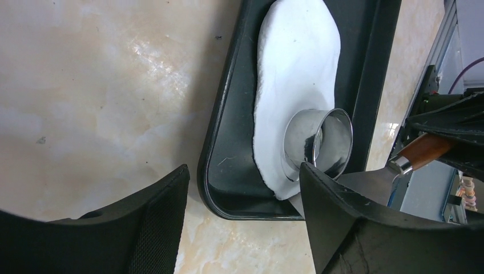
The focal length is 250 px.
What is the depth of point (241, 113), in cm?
20.9
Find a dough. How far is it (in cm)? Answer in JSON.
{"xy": [298, 54], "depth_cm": 23.2}
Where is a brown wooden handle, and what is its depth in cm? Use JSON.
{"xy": [431, 145], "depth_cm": 23.7}
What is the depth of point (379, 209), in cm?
8.9
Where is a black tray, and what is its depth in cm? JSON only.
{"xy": [237, 197], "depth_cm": 21.2}
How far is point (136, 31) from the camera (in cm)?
15.0
